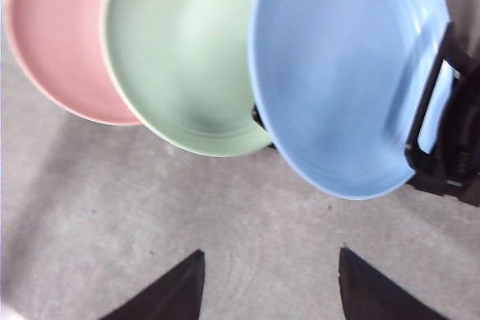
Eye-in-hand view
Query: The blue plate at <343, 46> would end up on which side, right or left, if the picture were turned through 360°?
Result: right
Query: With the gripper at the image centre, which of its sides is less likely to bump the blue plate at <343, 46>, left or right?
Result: left
